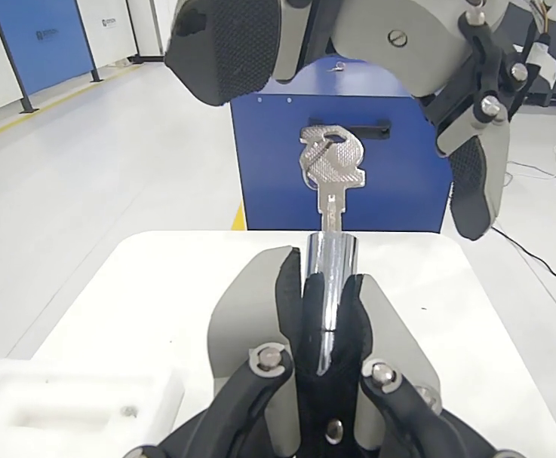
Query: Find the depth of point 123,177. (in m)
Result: around 2.479 m
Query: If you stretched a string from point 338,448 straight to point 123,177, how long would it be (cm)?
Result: around 260.9 cm
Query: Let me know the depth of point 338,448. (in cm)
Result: around 9.6 cm
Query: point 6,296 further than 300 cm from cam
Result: no
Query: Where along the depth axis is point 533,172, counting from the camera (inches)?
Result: around 92.4 in
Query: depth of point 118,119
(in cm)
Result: around 362.4 cm
